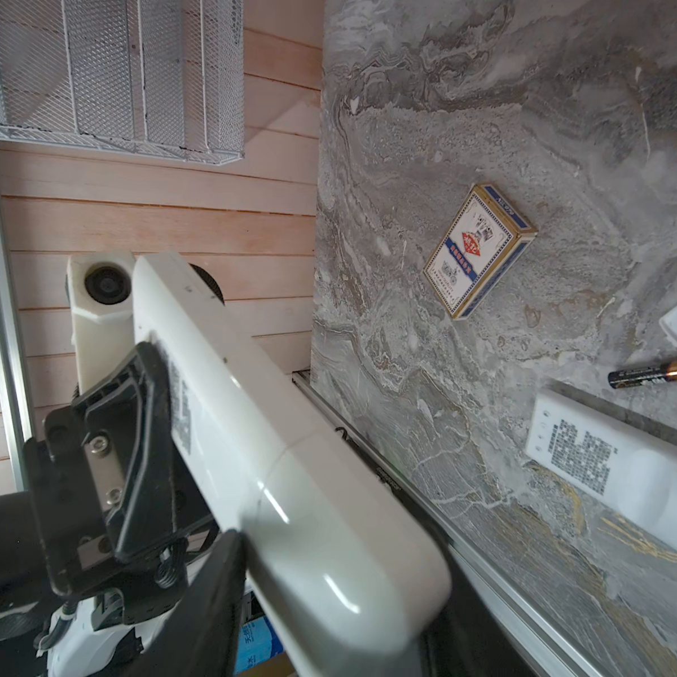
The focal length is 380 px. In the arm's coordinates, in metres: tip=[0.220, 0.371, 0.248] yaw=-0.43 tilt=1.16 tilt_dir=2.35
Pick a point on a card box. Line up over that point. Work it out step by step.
Card box: at (479, 251)
Where the gripper would land: (320, 548)
Offset right in the image ≈ -0.144 m, ignoring height (the point only appears right of the landing spot because of the viewpoint)
Offset up in the image ≈ 0.081 m
Image right, in the arm's axes = (cos(yaw), sin(yaw)) = (cos(-0.43), sin(-0.43)) = (0.909, -0.417)
Image up, in the arm's axes = (-sin(yaw), cos(yaw)) = (0.417, 0.909)
Move = offset right × image right + offset up × image up = -0.144 × (0.909, -0.417) + 0.081 × (0.417, 0.909) = (-0.097, 0.134) m
Goal = tip + move = (0.220, 0.371) + (-0.097, 0.134) = (0.123, 0.505) m
Distance to move = √((-0.097)² + 0.134²) = 0.165 m
Lined up already (within 0.02 m)? 0.165 ≥ 0.02, so no
